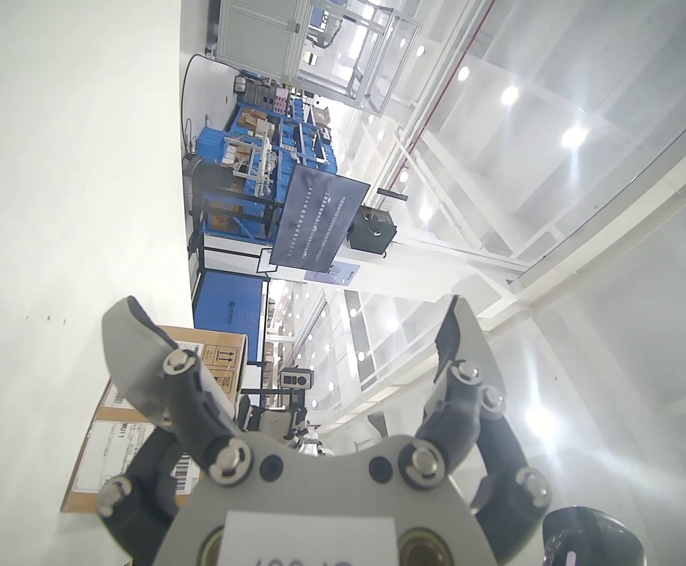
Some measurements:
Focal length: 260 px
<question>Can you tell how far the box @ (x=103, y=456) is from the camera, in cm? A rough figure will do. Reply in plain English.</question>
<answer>The camera is separated from the box @ (x=103, y=456) by 25cm.</answer>
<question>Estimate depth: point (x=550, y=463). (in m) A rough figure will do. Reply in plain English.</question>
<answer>The depth of point (x=550, y=463) is 3.64m.</answer>
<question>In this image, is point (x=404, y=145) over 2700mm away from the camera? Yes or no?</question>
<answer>Yes.</answer>
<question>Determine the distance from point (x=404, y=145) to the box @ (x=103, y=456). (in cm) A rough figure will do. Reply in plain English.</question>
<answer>The distance from point (x=404, y=145) to the box @ (x=103, y=456) is 645cm.</answer>
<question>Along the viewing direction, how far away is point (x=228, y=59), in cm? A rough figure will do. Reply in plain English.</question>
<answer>The camera is separated from point (x=228, y=59) by 256cm.</answer>
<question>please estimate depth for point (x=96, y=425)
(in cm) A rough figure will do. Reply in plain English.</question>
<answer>Point (x=96, y=425) lies at roughly 27cm from the camera.</answer>
